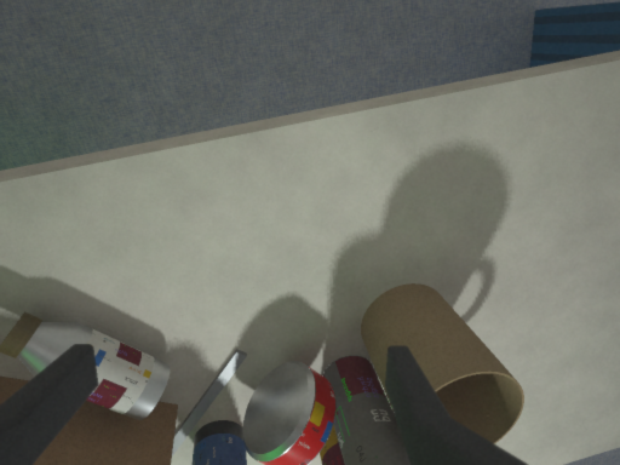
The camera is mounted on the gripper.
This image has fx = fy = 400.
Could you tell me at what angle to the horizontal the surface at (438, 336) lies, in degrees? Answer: approximately 89°
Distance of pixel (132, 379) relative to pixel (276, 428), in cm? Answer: approximately 12 centimeters
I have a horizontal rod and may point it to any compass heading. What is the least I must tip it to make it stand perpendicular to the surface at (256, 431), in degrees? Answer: approximately 0°
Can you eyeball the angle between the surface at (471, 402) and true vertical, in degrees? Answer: approximately 1°
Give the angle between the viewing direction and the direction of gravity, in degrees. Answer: approximately 28°
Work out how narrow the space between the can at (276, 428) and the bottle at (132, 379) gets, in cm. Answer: approximately 8 centimeters
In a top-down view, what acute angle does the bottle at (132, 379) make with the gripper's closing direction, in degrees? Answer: approximately 41°
